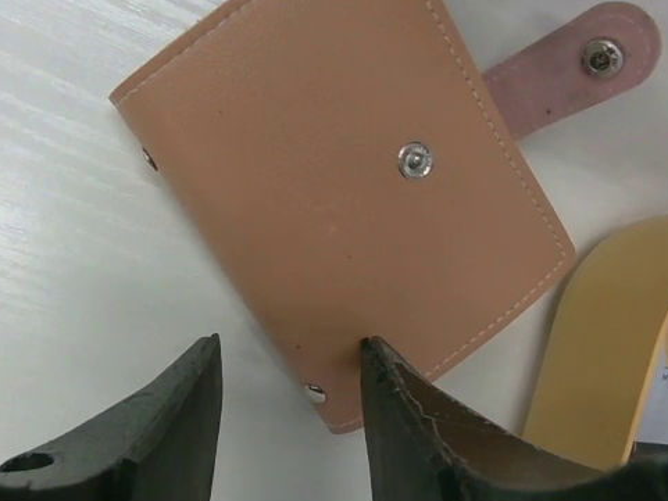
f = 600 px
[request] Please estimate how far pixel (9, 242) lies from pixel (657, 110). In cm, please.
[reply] The direct distance between pixel (9, 242) and pixel (657, 110) works out to 19.2 cm.
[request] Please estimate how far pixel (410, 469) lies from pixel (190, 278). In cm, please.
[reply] The direct distance between pixel (410, 469) and pixel (190, 278) works out to 9.1 cm.
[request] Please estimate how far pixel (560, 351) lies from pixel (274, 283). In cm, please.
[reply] The direct distance between pixel (560, 351) and pixel (274, 283) works out to 9.3 cm.
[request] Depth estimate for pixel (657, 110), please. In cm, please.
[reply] Measured from the camera, pixel (657, 110) is 19.6 cm away.
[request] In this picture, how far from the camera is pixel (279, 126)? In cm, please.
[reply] Relative to the camera, pixel (279, 126) sits at a depth of 13.3 cm.
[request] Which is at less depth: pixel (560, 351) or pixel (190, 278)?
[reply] For pixel (560, 351) versus pixel (190, 278), closer to the camera is pixel (190, 278).
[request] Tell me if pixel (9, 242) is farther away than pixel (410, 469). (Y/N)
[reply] Y.
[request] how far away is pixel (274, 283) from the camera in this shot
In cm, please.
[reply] Pixel (274, 283) has a depth from the camera of 14.2 cm.
